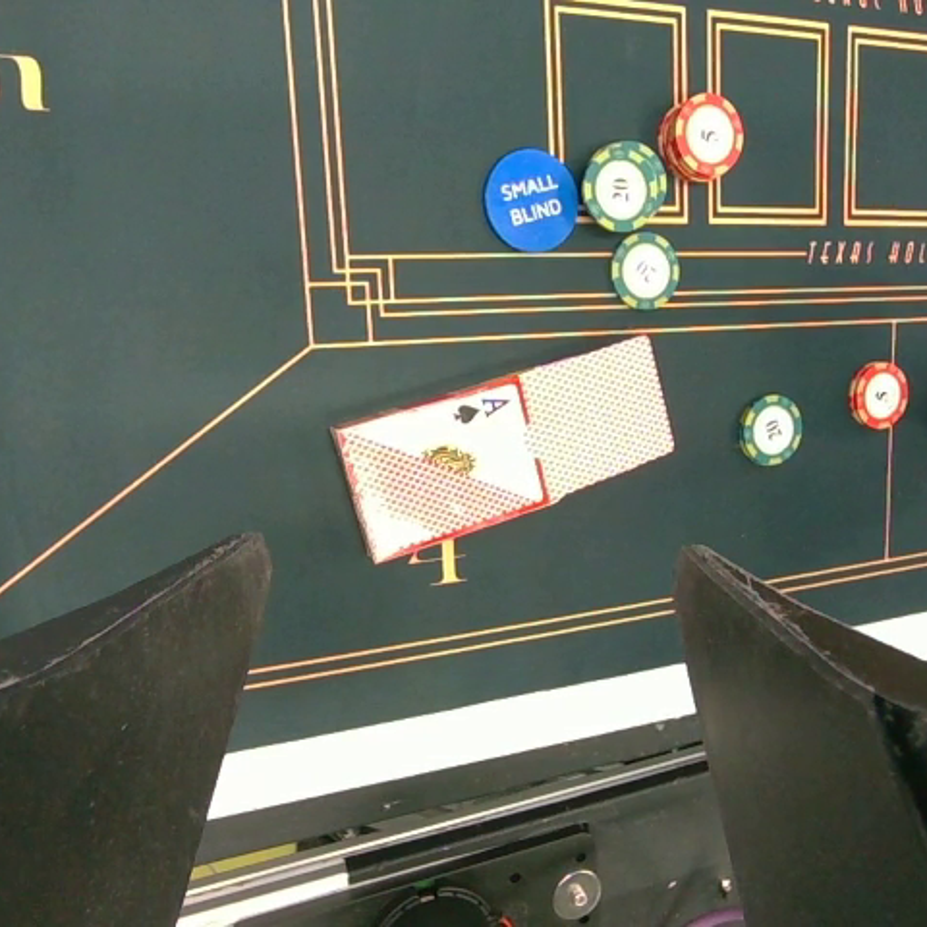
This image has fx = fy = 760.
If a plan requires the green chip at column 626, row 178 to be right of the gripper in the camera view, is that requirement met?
Yes.

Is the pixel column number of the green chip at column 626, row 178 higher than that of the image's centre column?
Yes.

